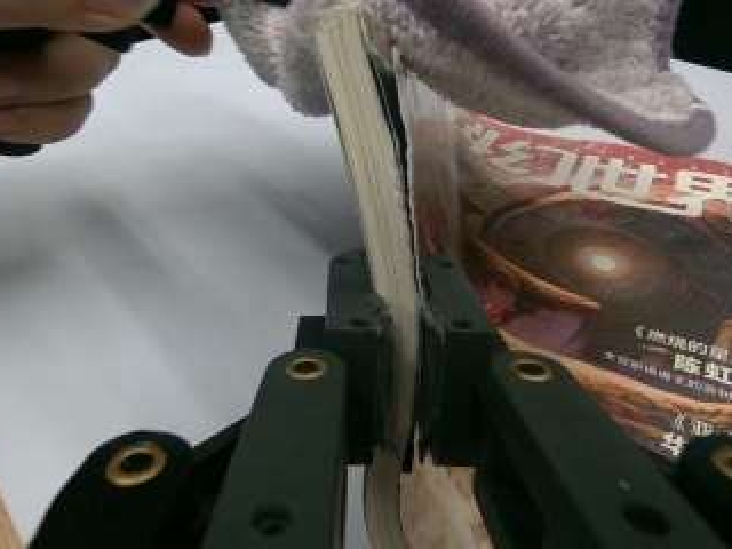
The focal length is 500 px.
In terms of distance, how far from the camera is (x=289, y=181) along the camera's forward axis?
0.866ft

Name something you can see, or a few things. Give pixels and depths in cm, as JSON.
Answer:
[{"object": "towel", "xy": [506, 58], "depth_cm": 12.1}, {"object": "magazine", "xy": [609, 275], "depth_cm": 20.2}]

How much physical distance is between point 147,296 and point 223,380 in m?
0.06

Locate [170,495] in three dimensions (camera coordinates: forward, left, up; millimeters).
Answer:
(53, 21, -24)

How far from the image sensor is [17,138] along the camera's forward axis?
161 millimetres

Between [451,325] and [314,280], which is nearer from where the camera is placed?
[451,325]

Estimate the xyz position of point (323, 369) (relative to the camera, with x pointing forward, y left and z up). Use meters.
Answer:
(0.072, 0.006, -0.014)

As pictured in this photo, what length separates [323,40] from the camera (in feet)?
0.26

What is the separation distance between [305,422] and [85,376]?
0.14 metres

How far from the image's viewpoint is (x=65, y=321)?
0.19 meters

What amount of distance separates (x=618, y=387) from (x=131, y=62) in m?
0.41

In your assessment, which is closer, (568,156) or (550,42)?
(550,42)

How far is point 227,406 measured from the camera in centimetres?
16.4

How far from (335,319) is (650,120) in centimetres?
10.6

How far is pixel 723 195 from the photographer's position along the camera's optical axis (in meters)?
0.24

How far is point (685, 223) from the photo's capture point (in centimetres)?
22.7

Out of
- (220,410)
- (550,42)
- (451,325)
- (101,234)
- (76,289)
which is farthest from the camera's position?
(101,234)

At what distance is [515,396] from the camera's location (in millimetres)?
68
